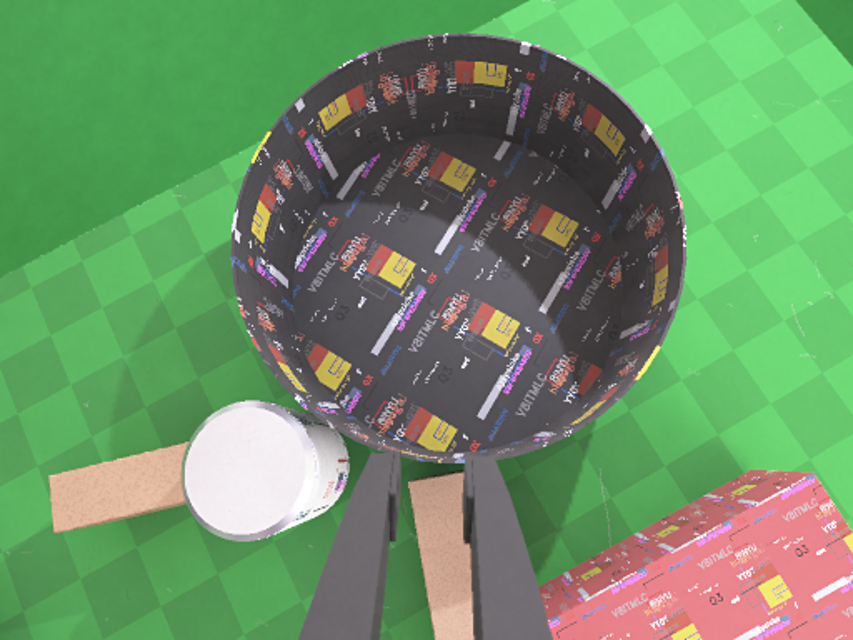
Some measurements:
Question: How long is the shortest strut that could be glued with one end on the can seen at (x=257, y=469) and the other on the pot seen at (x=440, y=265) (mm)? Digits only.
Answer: 8

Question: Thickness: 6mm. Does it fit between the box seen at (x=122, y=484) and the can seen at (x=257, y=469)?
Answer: Yes

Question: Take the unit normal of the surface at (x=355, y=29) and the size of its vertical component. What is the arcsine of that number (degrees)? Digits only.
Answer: 90

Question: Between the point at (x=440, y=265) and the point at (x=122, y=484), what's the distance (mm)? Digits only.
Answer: 258

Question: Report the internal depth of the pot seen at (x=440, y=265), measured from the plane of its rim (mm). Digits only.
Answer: 108

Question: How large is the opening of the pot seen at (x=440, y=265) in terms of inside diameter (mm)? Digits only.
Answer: 256

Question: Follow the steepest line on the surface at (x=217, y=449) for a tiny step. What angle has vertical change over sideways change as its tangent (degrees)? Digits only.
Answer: 0

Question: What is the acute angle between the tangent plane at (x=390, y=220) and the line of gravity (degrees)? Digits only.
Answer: 90

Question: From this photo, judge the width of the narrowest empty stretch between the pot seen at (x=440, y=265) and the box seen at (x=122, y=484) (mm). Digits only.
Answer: 73

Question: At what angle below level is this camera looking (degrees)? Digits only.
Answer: 77

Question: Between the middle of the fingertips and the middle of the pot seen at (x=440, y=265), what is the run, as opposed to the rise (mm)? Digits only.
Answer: 131

